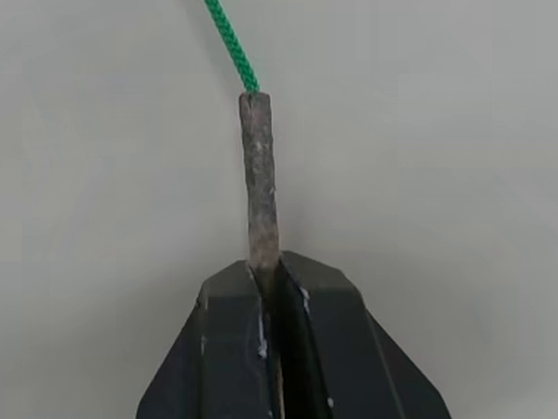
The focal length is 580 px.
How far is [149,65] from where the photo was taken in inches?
4.01

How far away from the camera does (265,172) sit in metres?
0.10

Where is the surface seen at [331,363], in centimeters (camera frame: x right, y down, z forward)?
(0.6, 1.8, 6.7)

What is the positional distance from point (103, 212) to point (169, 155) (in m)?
0.01

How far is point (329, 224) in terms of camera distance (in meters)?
0.10

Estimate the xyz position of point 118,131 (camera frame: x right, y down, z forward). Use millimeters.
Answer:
(-28, -14, 100)

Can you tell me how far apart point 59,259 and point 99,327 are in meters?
0.01

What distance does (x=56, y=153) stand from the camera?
0.10m

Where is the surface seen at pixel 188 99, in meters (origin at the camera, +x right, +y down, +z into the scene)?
(-0.016, -0.019, 0.102)

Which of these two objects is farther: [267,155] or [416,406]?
[267,155]

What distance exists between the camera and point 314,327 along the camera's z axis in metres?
0.07

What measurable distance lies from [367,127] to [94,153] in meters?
0.05

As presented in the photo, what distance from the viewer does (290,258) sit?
0.314 feet

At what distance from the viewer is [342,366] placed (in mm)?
67

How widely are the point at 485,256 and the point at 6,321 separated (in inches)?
3.33

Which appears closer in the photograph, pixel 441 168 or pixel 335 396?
pixel 335 396

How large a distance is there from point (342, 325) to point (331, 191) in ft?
0.12

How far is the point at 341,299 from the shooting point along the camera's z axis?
0.08 metres

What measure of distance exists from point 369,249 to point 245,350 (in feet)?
0.13

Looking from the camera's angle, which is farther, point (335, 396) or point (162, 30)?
point (162, 30)

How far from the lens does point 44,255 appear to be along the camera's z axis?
9.5cm
